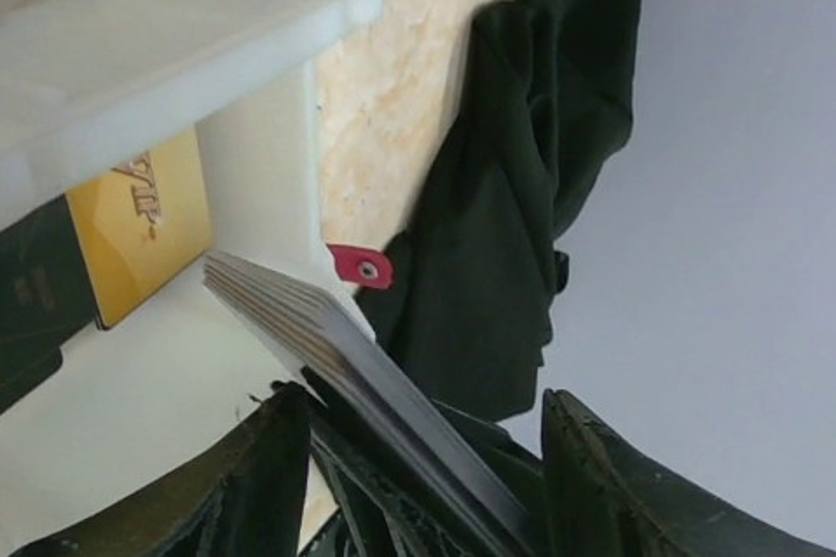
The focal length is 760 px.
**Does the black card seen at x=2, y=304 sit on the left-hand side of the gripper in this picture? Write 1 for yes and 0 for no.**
1

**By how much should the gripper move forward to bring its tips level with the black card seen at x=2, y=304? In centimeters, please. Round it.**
4

